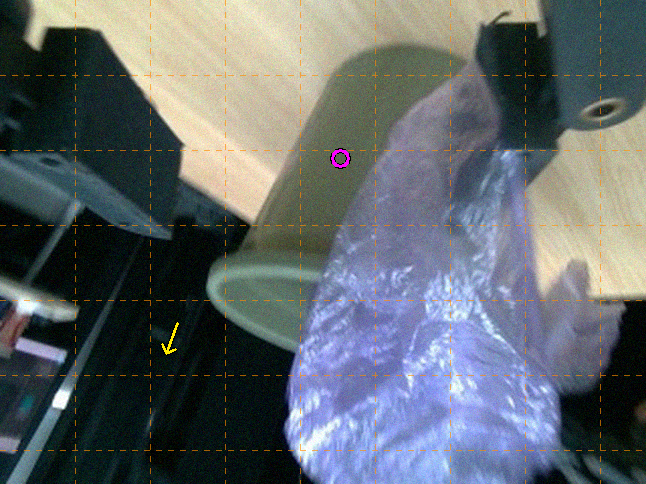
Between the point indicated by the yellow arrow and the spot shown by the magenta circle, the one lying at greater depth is the point indicated by the yellow arrow.
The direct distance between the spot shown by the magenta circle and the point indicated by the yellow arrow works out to 5.4 feet.
